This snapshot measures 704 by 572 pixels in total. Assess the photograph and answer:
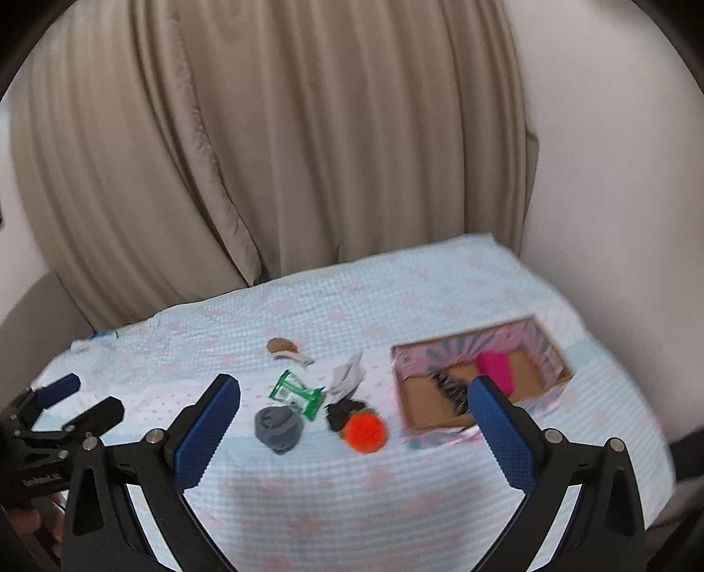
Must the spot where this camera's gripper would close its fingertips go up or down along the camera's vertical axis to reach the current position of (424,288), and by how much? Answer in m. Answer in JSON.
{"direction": "up", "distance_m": 0.069}

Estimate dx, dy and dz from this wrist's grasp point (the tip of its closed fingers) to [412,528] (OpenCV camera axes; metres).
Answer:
(0.091, 0.304, 0.160)

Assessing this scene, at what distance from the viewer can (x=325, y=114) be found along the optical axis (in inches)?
25.56

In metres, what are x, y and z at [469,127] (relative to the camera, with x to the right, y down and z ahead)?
(0.402, -0.584, 0.710)

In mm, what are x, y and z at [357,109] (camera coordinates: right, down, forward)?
(21, -556, 641)

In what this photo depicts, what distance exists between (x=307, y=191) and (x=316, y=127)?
0.206 meters

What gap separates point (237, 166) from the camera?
2.318 feet

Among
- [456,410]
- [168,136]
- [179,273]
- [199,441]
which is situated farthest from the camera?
[179,273]

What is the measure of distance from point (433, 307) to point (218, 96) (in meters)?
0.855

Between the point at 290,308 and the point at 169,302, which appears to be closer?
the point at 290,308

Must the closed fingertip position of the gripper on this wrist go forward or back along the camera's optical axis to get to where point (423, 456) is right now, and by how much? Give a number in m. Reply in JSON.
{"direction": "forward", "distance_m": 0.254}

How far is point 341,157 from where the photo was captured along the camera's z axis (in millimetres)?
722

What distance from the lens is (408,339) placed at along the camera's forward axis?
59.7cm

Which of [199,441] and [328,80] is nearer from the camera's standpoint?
[199,441]

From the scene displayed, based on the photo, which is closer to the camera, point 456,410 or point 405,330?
point 456,410

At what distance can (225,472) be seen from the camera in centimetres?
39.5

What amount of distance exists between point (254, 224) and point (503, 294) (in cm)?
78.5

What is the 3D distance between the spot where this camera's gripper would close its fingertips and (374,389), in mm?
411

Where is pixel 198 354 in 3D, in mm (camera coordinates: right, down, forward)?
(-424, 151, 658)

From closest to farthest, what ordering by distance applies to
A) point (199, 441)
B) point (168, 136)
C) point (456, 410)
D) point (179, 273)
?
point (199, 441), point (456, 410), point (168, 136), point (179, 273)

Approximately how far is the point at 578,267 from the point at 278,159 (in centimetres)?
96.8

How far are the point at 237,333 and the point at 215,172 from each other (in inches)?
18.62

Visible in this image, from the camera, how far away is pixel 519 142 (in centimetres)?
65.0

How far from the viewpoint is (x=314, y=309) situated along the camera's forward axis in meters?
0.712

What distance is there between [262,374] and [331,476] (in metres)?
0.289

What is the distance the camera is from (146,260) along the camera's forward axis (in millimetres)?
733

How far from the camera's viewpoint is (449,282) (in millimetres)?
702
